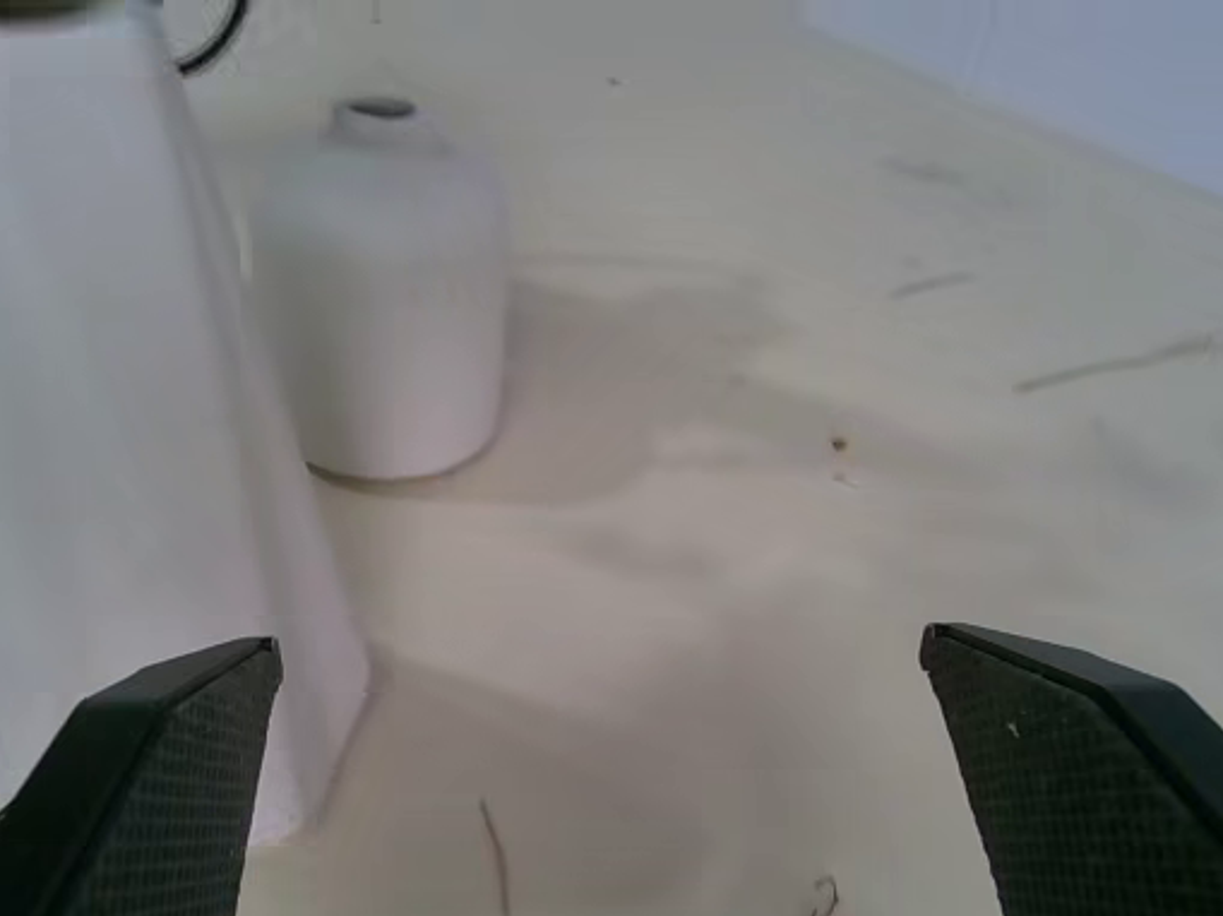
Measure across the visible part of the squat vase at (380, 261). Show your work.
Real span: about 10.0 cm
Opposite edges: (380, 97), (380, 479)
Apparent span = 479 - 97 = 382 px
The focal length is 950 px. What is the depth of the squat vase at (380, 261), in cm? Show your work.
Distance from the camera = focal length * real span / apparent span = 950 * 10.0 / 382 = 24.9 cm
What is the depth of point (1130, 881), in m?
0.070
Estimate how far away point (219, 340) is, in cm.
13.1
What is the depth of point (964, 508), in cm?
30.6
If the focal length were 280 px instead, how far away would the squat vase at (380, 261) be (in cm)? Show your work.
Distance from the camera = focal length * real span / apparent span = 280 * 10.0 / 382 = 7.3 cm
